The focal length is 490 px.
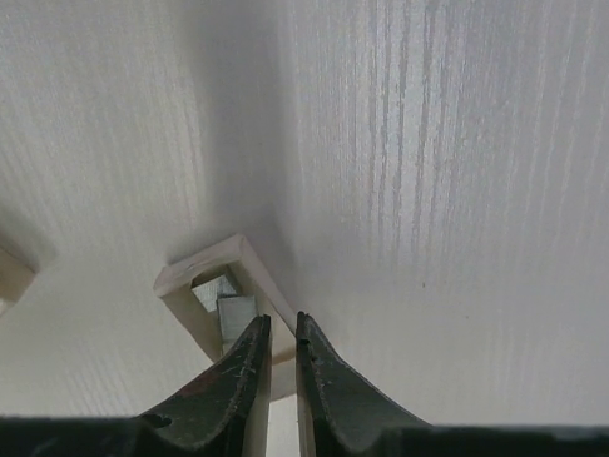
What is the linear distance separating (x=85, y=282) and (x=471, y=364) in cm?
13.6

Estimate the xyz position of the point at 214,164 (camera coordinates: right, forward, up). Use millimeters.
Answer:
(-25, 138, 18)

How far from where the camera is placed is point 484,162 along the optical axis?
5.56 inches

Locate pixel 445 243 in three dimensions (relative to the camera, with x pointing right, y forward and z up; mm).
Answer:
(44, 153, -5)

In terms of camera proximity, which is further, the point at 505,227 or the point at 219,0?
the point at 505,227

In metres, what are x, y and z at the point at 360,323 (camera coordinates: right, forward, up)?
(0.019, 0.166, -0.032)

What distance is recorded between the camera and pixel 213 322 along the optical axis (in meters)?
0.15

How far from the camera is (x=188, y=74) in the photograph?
4.98 inches

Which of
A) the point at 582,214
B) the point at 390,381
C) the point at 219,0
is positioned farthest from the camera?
the point at 390,381

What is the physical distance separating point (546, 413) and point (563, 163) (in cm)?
10.6

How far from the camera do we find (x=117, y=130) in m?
0.13

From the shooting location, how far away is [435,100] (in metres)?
0.13

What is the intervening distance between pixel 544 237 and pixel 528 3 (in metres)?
0.07

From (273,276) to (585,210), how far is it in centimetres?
9.7

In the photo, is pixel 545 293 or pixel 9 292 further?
pixel 545 293

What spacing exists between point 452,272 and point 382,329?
0.101 ft

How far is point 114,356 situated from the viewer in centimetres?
16.7

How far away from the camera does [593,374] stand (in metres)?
0.18

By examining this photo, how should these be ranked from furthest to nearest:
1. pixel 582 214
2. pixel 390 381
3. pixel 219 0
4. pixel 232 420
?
pixel 390 381 > pixel 582 214 > pixel 219 0 > pixel 232 420

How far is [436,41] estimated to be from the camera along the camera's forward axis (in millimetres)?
126

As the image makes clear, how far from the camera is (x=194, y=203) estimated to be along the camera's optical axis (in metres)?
0.14

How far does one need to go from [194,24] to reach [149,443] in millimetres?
109

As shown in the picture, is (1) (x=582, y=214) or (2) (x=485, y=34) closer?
(2) (x=485, y=34)
